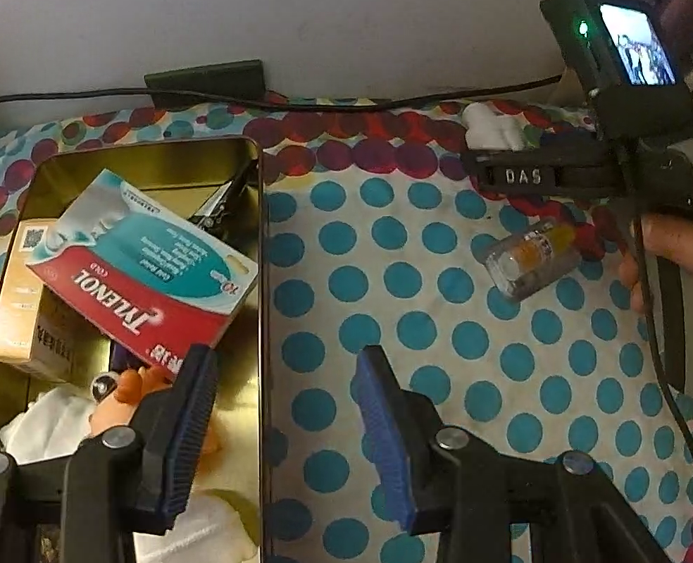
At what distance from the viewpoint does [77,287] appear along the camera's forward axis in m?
0.18

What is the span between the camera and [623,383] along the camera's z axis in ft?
0.81

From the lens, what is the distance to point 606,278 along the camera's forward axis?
27.9 centimetres

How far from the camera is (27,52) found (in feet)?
0.80

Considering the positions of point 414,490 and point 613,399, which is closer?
point 414,490

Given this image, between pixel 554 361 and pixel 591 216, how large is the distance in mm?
126

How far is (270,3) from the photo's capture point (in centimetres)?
26.0

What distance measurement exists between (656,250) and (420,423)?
0.15 metres

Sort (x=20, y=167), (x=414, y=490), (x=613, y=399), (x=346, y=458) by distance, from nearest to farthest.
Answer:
(x=414, y=490), (x=346, y=458), (x=613, y=399), (x=20, y=167)

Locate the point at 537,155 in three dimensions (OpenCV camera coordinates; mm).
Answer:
(96, -59, 192)

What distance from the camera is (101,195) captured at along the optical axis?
7.66 inches

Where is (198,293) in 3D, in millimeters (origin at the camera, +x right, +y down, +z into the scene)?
(-68, 6, 192)

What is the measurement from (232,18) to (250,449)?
28.9cm

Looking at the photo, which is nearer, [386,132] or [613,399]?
[613,399]

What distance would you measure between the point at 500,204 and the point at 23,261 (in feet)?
1.02

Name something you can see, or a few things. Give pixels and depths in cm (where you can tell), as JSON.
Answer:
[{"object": "gold tin", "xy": [258, 317]}, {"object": "dotted cloth", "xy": [433, 317], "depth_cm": 26.0}, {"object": "orange toy", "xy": [144, 384]}, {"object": "Tylenol box", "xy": [144, 268], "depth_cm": 18.9}]

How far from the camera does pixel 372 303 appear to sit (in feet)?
0.85

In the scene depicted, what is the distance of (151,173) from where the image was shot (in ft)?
0.84
